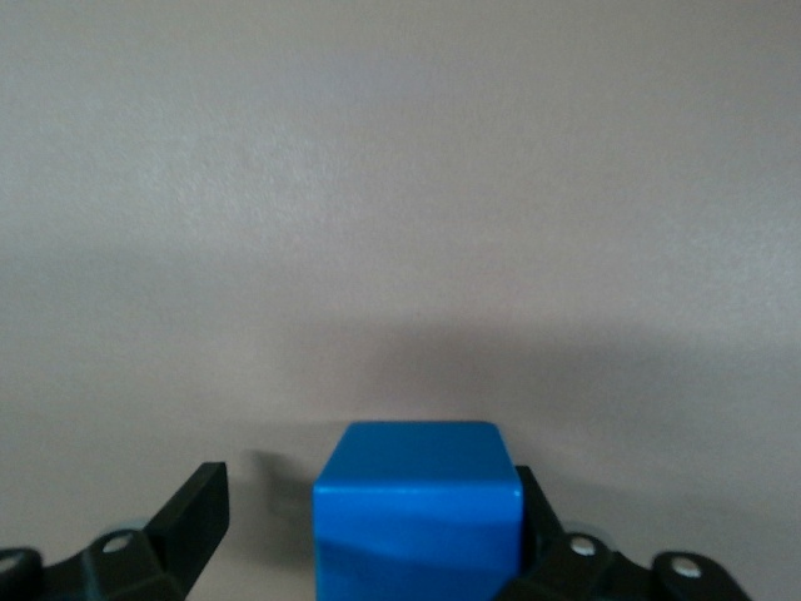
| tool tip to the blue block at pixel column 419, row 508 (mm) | 52 |
